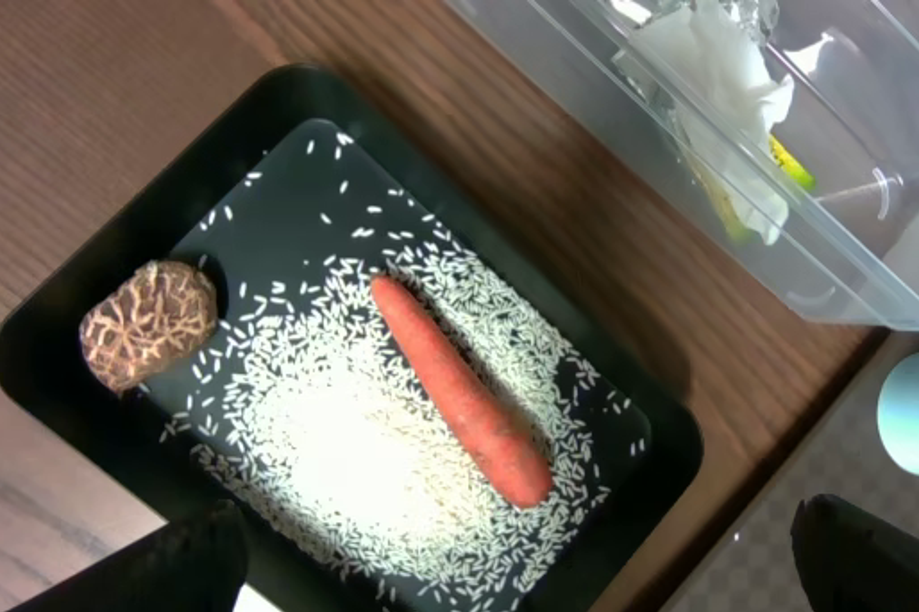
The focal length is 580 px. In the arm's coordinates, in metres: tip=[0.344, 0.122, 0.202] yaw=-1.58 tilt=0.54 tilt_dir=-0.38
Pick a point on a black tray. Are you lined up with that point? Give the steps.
Black tray: at (108, 426)
Where the gripper would land: (436, 407)
Gap right in the picture ≈ -0.148 m
Gap up in the picture ≈ -0.008 m
Picture right, in the arm's axes = (cos(yaw), sin(yaw)) = (cos(-1.58), sin(-1.58)) = (-0.009, -1.000)
Picture up, in the arm's axes = (-sin(yaw), cos(yaw)) = (1.000, -0.009)
Move = gap right * picture right + gap up * picture up = -0.148 * (-0.009, -1.000) + (-0.008) * (1.000, -0.009) = (-0.007, 0.148) m
Target = tip + move = (0.344, 0.122) + (-0.007, 0.148) = (0.337, 0.270) m
Distance to move = sqrt((-0.007)^2 + 0.148^2) = 0.148 m
Lined up (within 0.02 m)? 0.148 >= 0.02, so no
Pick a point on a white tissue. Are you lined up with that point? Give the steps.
White tissue: at (691, 43)
Where the gripper would land: (436, 407)
Gap right in the picture ≈ 0.119 m
Gap up in the picture ≈ 0.181 m
Picture right, in the arm's axes = (cos(yaw), sin(yaw)) = (cos(-1.58), sin(-1.58)) = (-0.009, -1.000)
Picture up, in the arm's axes = (-sin(yaw), cos(yaw)) = (1.000, -0.009)
Move = gap right * picture right + gap up * picture up = 0.119 * (-0.009, -1.000) + 0.181 * (1.000, -0.009) = (0.180, -0.121) m
Target = tip + move = (0.344, 0.122) + (0.180, -0.121) = (0.524, 0.001) m
Distance to move = sqrt(0.180^2 + (-0.121)^2) = 0.217 m
Lined up (within 0.02 m)? 0.217 >= 0.02, so no
